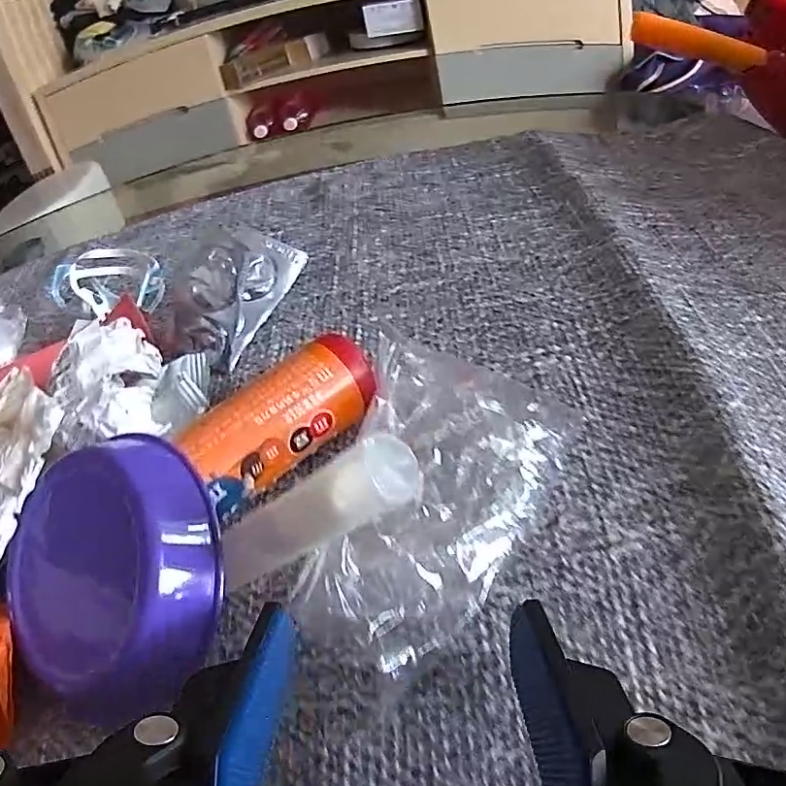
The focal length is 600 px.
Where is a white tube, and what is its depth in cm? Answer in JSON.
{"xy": [321, 505], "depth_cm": 10.7}
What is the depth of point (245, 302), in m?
0.22
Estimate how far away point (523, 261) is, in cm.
23.0
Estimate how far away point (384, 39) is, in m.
1.18
